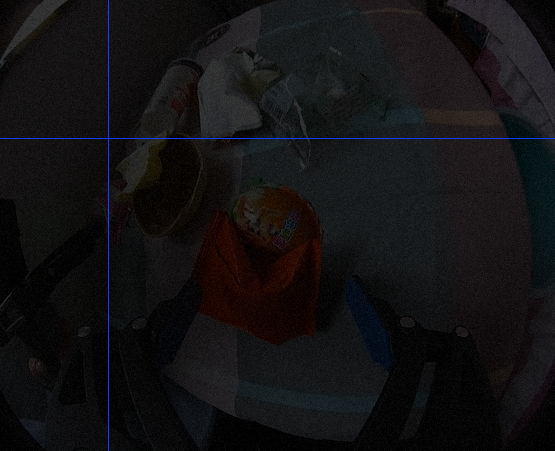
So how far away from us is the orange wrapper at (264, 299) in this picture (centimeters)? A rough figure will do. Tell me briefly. That's 10 cm.
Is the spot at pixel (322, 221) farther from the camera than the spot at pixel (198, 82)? no
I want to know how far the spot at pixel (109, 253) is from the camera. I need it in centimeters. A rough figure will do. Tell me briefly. Roughly 27 cm.
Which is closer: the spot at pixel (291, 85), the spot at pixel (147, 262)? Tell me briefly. The spot at pixel (291, 85) is the nearer one.
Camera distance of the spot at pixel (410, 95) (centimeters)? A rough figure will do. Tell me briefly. It's about 13 cm away.
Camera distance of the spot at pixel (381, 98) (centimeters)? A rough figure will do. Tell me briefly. 13 cm, roughly.
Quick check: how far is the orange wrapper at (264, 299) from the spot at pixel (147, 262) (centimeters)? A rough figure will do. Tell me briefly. Roughly 18 cm in a straight line.
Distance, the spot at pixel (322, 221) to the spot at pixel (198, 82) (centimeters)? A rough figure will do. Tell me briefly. Approximately 24 cm.
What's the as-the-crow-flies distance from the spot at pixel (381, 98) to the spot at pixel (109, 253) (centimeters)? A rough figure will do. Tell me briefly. Around 40 cm.
